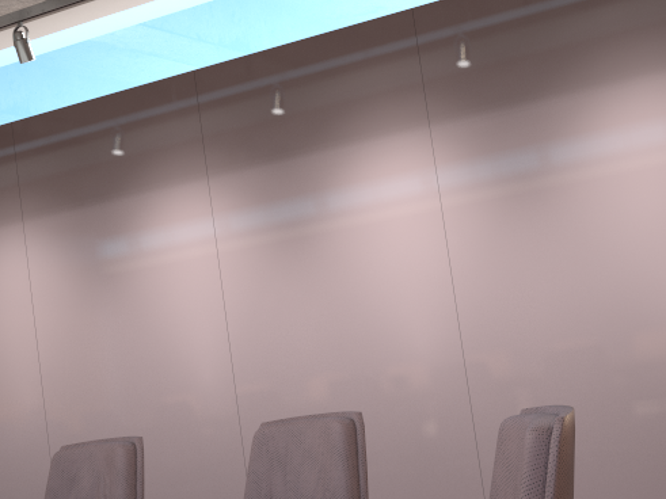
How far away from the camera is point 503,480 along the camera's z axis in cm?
269

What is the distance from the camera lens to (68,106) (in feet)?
26.7

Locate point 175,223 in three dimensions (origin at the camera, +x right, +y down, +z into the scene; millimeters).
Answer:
(-991, -168, 7693)

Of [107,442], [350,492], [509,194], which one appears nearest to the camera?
[350,492]

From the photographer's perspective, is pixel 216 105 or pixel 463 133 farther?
pixel 216 105

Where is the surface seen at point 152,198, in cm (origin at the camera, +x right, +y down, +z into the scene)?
(-115, -33, 779)

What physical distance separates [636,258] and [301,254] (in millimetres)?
2047

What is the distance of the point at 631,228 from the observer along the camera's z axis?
620 centimetres

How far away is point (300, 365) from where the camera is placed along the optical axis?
7.22 meters

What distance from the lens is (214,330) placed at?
7534mm

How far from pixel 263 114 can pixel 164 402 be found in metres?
1.93

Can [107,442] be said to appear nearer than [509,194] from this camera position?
Yes

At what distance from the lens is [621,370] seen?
622 cm

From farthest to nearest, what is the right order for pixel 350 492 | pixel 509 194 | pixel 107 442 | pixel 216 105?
1. pixel 216 105
2. pixel 509 194
3. pixel 107 442
4. pixel 350 492

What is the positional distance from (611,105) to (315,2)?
2199mm

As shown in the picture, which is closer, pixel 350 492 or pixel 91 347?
pixel 350 492

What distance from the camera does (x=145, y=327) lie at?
25.6ft

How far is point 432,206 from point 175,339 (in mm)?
1967

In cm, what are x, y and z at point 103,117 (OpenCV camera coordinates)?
(-150, -87, 799)

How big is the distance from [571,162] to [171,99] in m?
2.71

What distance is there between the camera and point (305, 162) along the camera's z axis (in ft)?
23.7

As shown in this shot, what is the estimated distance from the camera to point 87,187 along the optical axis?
26.4 feet

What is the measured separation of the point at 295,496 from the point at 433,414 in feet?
9.73
